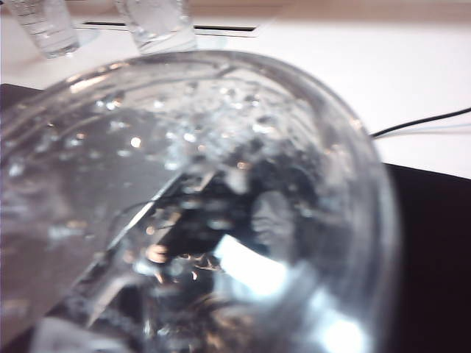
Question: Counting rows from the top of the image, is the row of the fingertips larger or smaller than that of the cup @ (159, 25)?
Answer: Larger.

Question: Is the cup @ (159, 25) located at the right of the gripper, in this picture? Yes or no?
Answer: No.

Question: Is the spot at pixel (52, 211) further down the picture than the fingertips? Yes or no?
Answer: No.

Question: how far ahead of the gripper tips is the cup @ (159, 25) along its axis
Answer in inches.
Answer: 12.5

